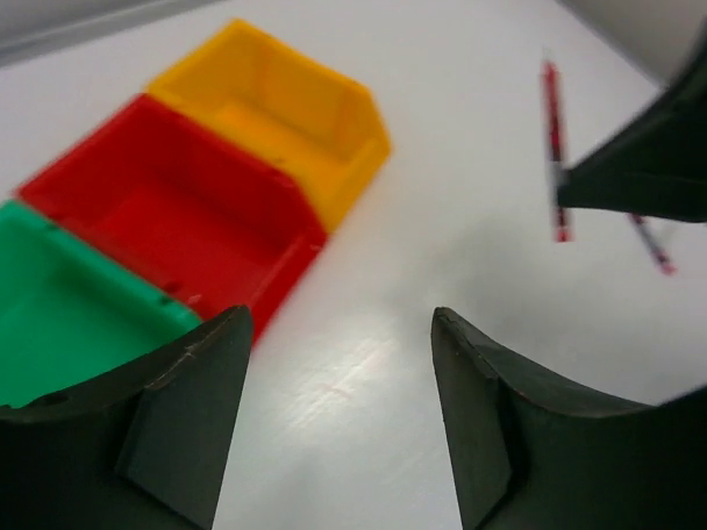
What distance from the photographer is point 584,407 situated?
0.07 metres

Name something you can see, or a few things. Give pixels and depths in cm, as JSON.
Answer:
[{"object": "red bin", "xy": [179, 213], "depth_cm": 38.6}, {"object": "green bin", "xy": [51, 308], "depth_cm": 33.5}]

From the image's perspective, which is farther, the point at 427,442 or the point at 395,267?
the point at 395,267

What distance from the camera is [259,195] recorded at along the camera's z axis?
14.02 inches

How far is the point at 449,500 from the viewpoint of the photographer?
33.0 cm

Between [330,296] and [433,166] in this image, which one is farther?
[433,166]

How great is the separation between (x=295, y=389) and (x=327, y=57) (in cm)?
36.9

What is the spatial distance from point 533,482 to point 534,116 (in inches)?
21.45

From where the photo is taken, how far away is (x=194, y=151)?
0.36 metres

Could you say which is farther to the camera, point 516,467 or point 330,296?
point 330,296

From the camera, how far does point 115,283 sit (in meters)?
0.28

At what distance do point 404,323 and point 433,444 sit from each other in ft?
0.32

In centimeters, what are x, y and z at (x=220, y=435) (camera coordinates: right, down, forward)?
(-3.5, 4.5, 12.0)

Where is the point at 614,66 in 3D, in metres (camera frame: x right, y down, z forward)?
(0.358, -0.272, 0.613)

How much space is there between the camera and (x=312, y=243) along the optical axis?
366mm

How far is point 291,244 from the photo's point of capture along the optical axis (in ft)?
1.15

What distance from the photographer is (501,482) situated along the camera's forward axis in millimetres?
80

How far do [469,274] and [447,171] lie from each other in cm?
11.8
